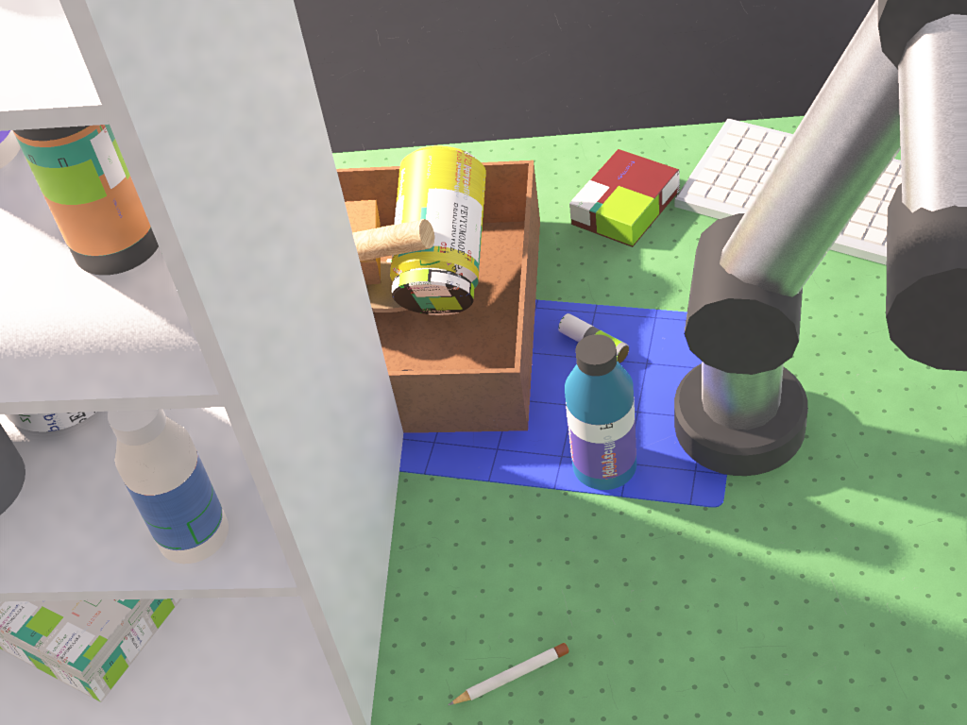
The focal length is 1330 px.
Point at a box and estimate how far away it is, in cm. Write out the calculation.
Location: (624, 197)
Edge pixels: (597, 173), (654, 220)
Apparent size = sqrt((654 - 597)^2 + (220 - 173)^2) = 74 px
Physical size ≈ 7.4 cm
Distance from the camera = focal length * physical size / apparent size = 1330 * 7.4 / 74 = 133.0 cm
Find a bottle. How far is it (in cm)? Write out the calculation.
Location: (601, 415)
Edge pixels: (567, 413), (634, 410)
Apparent size = sqrt((634 - 567)^2 + (413 - 410)^2) = 67 px
Physical size ≈ 5.1 cm
Distance from the camera = focal length * physical size / apparent size = 1330 * 5.1 / 67 = 101.2 cm
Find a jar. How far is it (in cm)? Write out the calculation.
Location: (455, 225)
Edge pixels: (431, 313), (443, 147)
Apparent size = sqrt((443 - 431)^2 + (313 - 147)^2) = 166 px
Physical size ≈ 14.4 cm
Distance from the camera = focal length * physical size / apparent size = 1330 * 14.4 / 166 = 115.4 cm
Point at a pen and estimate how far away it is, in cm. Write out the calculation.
Location: (512, 673)
Edge pixels: (448, 705), (567, 647)
Apparent size = sqrt((567 - 448)^2 + (705 - 647)^2) = 132 px
Physical size ≈ 9.5 cm
Distance from the camera = focal length * physical size / apparent size = 1330 * 9.5 / 132 = 95.7 cm
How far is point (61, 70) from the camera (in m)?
0.559
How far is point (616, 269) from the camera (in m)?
1.235
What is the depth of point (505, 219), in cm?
128.5
